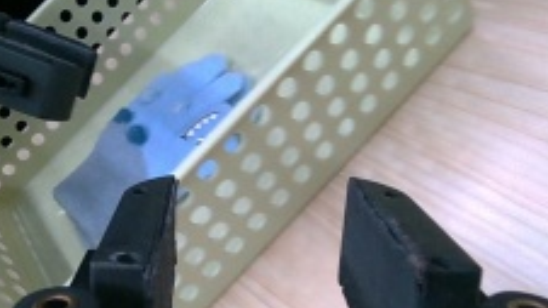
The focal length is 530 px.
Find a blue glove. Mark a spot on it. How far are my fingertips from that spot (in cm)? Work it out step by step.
Where the fingertips would meet: at (248, 219), depth: about 11.2 cm
Blue glove: at (156, 129), depth: about 30.7 cm
Forward = object depth - fingertip depth = 30.7 - 11.2 = 19.5 cm
Right of the fingertips: about -3.8 cm
Down from the fingertips: about -3.8 cm
Distance = sqrt(forward^2 + right^2 + down^2) = sqrt(19.5^2 + (-3.8)^2 + (-3.8)^2) = 20.2 cm
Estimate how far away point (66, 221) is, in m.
0.35
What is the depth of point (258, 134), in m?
0.21
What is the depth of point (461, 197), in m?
0.22
